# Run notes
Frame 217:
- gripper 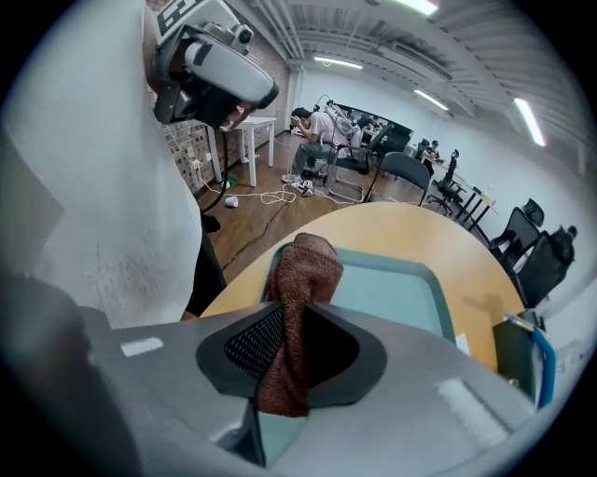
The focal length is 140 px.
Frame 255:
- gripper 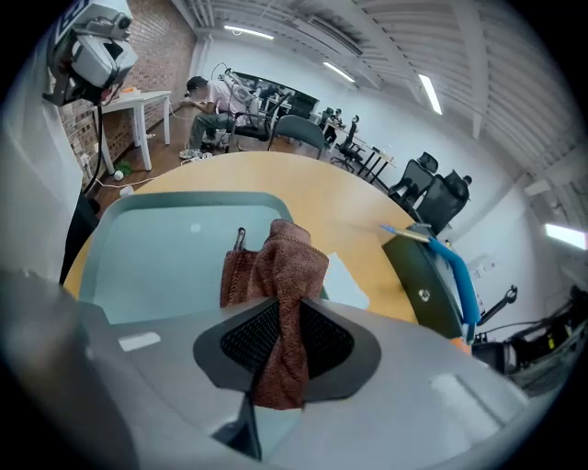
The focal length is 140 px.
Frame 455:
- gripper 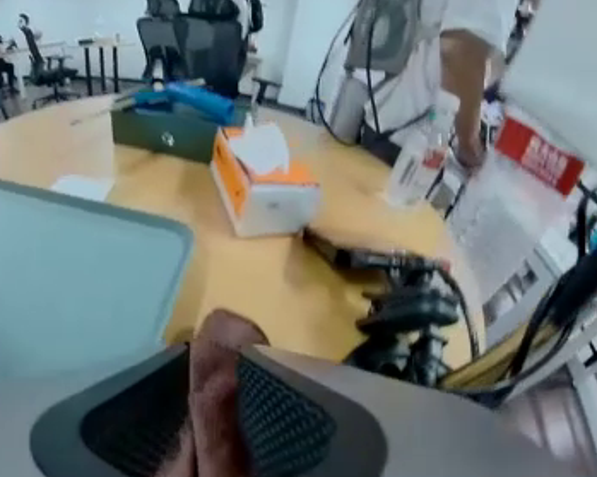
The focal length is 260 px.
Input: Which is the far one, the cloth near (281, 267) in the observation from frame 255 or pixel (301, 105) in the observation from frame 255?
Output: pixel (301, 105) in the observation from frame 255
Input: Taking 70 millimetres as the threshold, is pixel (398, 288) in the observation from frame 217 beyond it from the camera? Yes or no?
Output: Yes.
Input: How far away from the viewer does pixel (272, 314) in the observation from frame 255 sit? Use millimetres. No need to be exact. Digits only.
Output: 93
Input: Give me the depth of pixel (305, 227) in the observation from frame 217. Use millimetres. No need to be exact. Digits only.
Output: 212
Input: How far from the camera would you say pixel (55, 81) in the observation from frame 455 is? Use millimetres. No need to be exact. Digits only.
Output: 1816
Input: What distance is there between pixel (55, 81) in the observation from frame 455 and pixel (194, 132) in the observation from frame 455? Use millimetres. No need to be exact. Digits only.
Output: 3433
